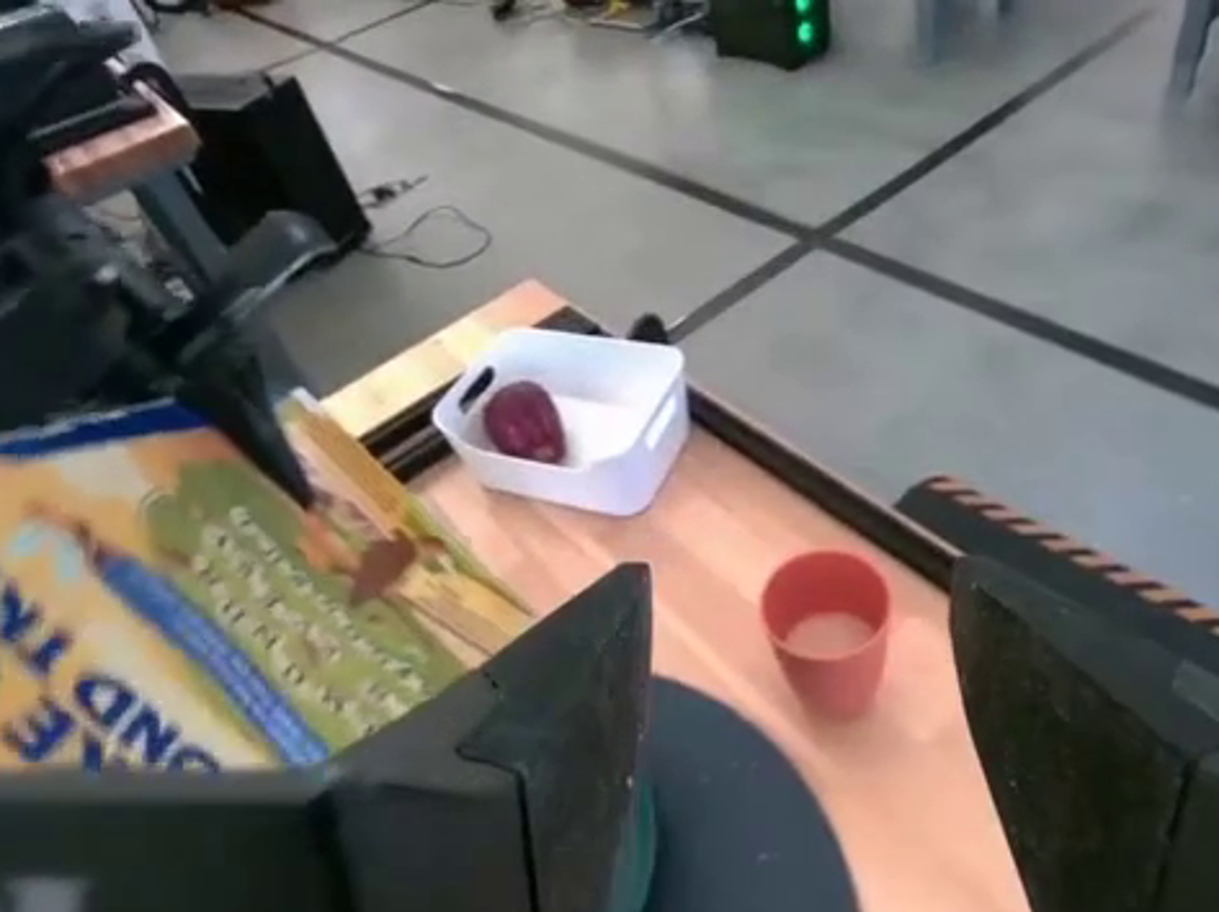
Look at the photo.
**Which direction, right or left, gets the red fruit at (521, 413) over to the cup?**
right

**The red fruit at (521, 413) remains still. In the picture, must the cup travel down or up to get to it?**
up

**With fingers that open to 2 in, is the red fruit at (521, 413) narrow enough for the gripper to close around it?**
no

